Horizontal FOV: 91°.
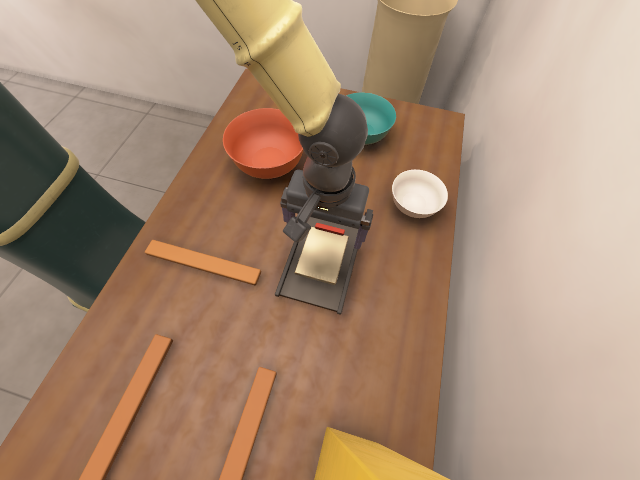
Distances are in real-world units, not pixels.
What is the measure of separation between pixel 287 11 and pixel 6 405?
1.656 meters

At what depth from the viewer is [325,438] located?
1.393 ft

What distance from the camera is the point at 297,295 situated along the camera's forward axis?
0.553 metres

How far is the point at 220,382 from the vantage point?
491 mm

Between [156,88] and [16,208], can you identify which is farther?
[156,88]

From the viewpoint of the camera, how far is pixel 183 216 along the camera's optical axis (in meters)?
0.633

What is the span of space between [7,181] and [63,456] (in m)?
0.539

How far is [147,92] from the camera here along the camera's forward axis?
1896mm

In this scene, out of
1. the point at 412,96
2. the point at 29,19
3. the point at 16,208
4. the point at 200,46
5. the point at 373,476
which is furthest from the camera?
the point at 29,19

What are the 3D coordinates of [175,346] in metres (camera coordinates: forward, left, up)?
(0.514, 0.237, -0.175)

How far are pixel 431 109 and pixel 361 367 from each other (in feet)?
2.152

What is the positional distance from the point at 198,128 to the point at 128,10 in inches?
23.48

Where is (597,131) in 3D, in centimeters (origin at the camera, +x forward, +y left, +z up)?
(36.5, -32.3, 12.6)

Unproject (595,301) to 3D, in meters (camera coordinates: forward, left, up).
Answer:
(0.304, -0.267, -0.060)

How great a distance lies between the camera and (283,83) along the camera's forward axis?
277 mm

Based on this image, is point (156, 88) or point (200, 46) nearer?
point (200, 46)

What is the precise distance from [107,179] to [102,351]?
4.858ft

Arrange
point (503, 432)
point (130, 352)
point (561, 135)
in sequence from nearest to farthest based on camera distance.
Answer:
point (503, 432) < point (561, 135) < point (130, 352)

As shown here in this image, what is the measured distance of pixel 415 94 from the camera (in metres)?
1.193

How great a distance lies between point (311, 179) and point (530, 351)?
337 mm

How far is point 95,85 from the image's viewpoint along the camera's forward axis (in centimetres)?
196.9

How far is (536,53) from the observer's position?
0.590 metres

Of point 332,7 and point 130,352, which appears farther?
point 332,7
